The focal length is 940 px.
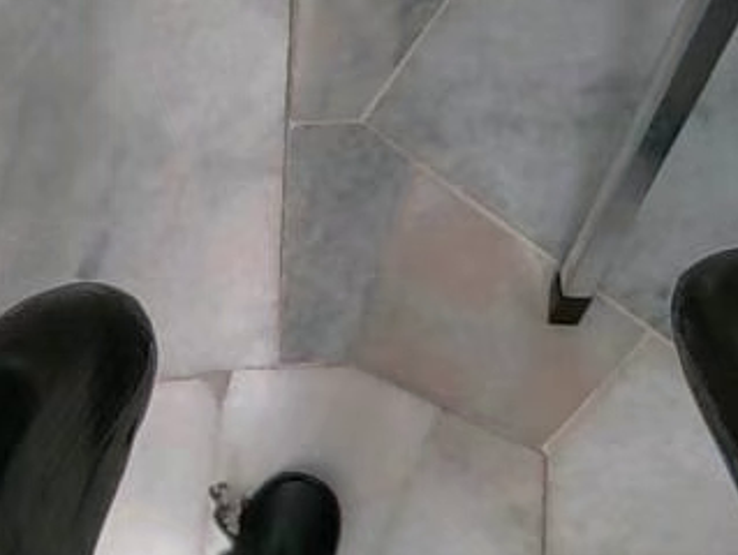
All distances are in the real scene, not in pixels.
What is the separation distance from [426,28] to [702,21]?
27.2 cm

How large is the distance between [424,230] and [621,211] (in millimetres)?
141

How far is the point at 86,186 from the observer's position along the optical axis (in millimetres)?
658

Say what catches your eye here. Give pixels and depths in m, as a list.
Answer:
- marble floor (165, 102): 0.665 m

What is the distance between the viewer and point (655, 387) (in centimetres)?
66.8

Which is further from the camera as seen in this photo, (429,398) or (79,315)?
(429,398)

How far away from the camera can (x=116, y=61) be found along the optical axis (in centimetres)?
66.4

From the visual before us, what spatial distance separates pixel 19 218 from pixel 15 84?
0.096 metres

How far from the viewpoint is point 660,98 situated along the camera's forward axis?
48.0 cm

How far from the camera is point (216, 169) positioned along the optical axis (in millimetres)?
665

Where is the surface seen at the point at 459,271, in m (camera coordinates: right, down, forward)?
(0.063, -0.003, 0.669)

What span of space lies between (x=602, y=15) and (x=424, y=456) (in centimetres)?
33.7

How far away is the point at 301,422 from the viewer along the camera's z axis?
0.655m

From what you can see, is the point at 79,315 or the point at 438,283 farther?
the point at 438,283

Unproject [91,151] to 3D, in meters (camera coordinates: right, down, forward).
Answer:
(-0.198, -0.089, 0.659)

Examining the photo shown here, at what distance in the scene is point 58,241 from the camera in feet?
2.144

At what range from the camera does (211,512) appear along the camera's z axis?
64.7 cm
